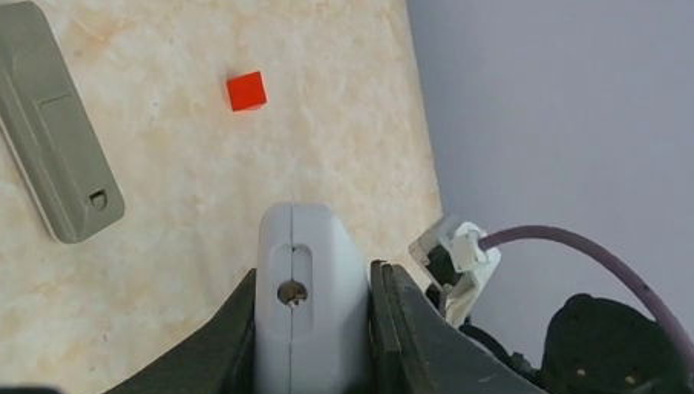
farther from camera: pixel column 653, row 166 or pixel column 602, row 376? Reply in plain English. Pixel column 653, row 166 is the more distant one.
Is it the case that pixel column 129, row 157 is closer to the camera than pixel column 206, row 57? (Y/N) Y.
What's the length of the vector from pixel column 602, row 376 to pixel column 653, row 166 in cm? Reply in plain English. Roughly 56.4 cm in a straight line.
Identify the one closer to the camera: pixel column 287, row 34 or pixel column 475, row 100. Reply in plain English. That's pixel column 287, row 34.
From the camera, how far is pixel column 337, row 164 in cm? Reply in plain English. Looks like 66.1 cm.
Can you measure pixel column 206, row 57 to pixel column 337, row 164 in cm? Reply in plain English. Looks like 19.7 cm.
